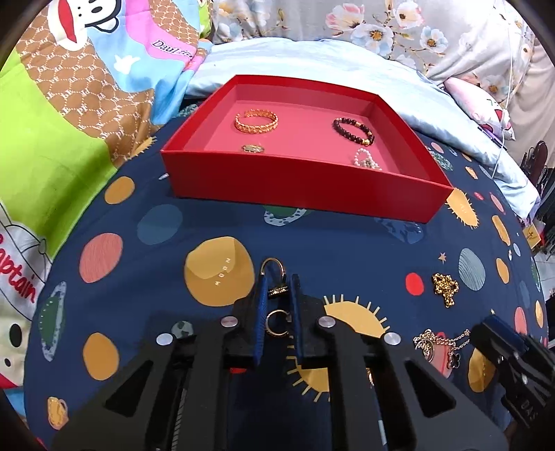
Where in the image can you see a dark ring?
(279,290)

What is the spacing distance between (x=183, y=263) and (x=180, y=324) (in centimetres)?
4.3

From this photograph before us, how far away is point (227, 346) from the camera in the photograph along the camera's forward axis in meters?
0.07

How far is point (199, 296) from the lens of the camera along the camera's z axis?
124 mm

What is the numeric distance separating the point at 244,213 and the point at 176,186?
6.3 centimetres

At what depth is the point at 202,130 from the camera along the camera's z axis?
0.20 metres

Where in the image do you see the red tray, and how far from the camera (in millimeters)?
(305, 180), 148 millimeters

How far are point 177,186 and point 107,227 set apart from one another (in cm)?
7.9

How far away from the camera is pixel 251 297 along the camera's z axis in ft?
0.33

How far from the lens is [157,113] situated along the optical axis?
262 mm

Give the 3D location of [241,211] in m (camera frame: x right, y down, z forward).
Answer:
(-0.029, -0.011, 0.166)

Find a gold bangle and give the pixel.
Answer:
[256,119]

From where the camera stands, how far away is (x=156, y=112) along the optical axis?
0.853 ft

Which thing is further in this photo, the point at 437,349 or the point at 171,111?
the point at 171,111

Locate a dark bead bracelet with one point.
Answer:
[353, 130]

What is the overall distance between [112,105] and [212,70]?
0.22 meters

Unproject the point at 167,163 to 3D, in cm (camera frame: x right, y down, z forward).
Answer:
(-8.3, -4.7, 14.1)

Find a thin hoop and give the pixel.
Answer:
[271,266]

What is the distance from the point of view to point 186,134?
0.17m

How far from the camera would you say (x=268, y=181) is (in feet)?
0.50

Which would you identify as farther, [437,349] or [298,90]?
[298,90]

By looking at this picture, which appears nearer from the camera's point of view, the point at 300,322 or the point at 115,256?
the point at 300,322
